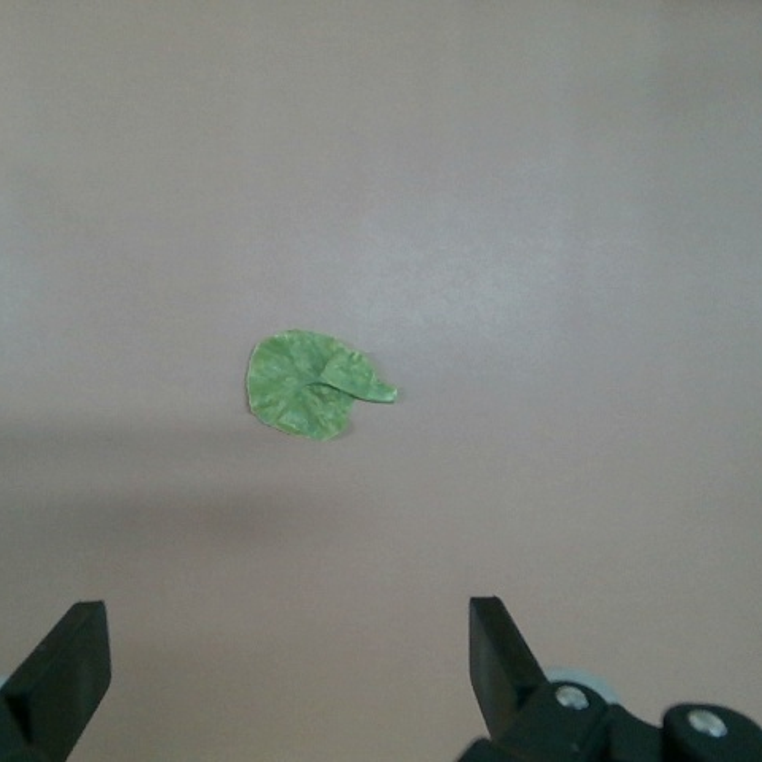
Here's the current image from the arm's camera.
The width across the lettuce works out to 13.9cm.
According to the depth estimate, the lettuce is 61.0cm from the camera.
